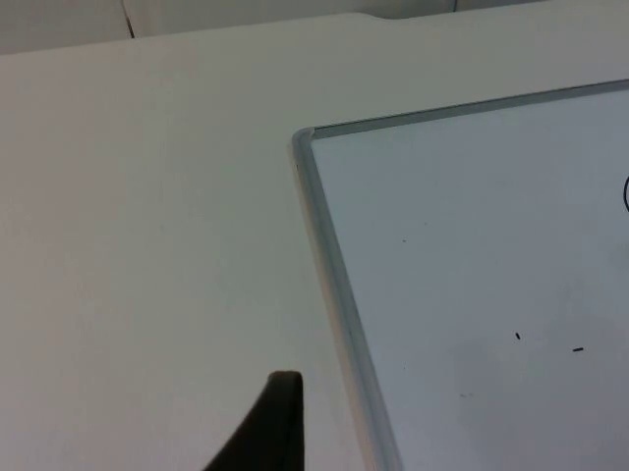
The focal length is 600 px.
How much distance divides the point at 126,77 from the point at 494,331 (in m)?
0.458

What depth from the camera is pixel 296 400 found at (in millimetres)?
104

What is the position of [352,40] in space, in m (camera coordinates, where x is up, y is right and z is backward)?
(0.235, 0.039, -0.690)

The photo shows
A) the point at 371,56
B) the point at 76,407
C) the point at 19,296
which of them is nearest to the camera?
the point at 76,407

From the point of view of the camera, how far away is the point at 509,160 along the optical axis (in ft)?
1.807

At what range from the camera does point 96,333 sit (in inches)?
17.25

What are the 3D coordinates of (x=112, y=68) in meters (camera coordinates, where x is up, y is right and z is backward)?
(0.192, -0.221, -0.654)

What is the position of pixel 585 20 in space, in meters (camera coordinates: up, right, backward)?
(0.264, 0.311, -0.709)

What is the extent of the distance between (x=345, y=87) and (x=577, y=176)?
0.244 metres

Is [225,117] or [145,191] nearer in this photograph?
[145,191]

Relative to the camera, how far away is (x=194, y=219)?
1.672ft

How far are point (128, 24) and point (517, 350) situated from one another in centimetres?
54.1

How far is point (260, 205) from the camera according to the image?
51.9 centimetres

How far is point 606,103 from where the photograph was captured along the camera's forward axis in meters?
0.602

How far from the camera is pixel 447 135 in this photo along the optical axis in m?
0.575

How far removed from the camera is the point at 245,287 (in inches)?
18.23

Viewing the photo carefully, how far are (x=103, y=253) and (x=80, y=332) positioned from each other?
0.240 ft

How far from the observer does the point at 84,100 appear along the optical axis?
616 millimetres

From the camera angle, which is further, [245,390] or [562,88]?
[562,88]

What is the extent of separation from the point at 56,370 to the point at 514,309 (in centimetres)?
32.8

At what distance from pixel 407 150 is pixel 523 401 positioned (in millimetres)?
258

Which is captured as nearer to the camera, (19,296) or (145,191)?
(19,296)

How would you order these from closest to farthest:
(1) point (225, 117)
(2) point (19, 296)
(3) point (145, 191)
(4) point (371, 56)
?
(2) point (19, 296) < (3) point (145, 191) < (1) point (225, 117) < (4) point (371, 56)
